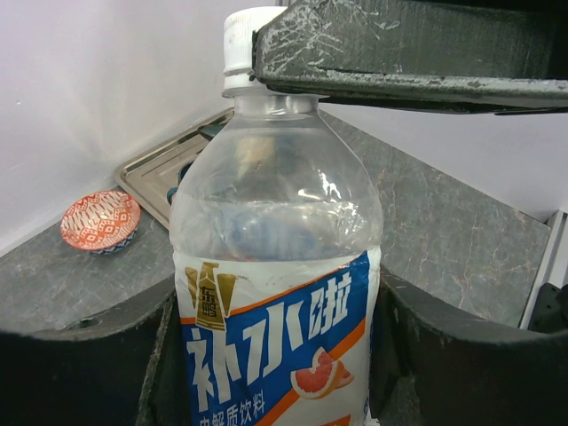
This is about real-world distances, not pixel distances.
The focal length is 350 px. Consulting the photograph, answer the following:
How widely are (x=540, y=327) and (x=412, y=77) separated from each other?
1.981ft

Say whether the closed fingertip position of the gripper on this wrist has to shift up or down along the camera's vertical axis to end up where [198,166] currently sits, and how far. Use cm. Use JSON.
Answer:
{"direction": "up", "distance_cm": 3.2}

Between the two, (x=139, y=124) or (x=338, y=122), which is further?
(x=338, y=122)

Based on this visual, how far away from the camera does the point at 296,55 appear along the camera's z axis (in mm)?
83

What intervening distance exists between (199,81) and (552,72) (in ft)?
2.440

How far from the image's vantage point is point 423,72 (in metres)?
0.088

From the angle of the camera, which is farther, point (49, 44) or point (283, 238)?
point (49, 44)

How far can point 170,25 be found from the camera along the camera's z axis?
0.617 metres

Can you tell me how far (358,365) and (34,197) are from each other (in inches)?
26.43

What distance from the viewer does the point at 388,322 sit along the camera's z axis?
7.6 cm

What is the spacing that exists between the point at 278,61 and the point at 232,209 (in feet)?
0.122

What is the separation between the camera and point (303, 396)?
9.1 cm

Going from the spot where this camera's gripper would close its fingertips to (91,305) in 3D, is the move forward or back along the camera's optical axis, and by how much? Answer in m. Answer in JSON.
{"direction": "forward", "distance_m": 0.359}

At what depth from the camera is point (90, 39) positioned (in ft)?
1.719

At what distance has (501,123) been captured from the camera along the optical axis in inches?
26.39

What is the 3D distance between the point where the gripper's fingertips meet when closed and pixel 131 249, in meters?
0.499

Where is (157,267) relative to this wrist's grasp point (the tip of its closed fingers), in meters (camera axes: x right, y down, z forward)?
(-0.210, 0.067, 0.407)

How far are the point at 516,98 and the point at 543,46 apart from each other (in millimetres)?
22

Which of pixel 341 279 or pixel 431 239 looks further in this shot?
pixel 431 239

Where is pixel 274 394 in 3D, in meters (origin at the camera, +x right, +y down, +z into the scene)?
(-0.004, 0.046, 0.088)

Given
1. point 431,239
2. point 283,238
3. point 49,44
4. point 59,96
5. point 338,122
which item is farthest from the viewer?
point 338,122

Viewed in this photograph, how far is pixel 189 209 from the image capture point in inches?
3.46

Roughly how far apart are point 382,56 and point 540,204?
0.807m

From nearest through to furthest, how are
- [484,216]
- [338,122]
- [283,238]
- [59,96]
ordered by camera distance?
[283,238] < [59,96] < [484,216] < [338,122]

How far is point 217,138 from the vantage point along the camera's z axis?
10.0 cm

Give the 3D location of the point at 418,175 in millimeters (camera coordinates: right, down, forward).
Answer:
(278, -84, 746)

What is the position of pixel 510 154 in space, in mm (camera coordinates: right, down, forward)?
(446, -120, 694)
